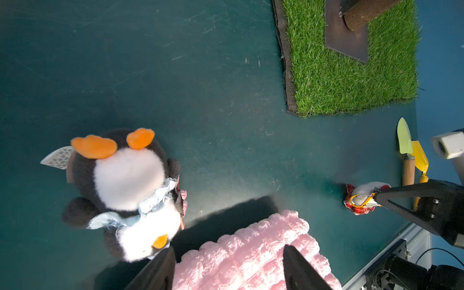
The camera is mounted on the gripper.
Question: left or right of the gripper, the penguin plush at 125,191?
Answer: left

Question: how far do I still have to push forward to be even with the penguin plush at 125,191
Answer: approx. 3.2 cm

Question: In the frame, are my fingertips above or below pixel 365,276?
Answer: above

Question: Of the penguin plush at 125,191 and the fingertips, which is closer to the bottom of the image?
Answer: the fingertips

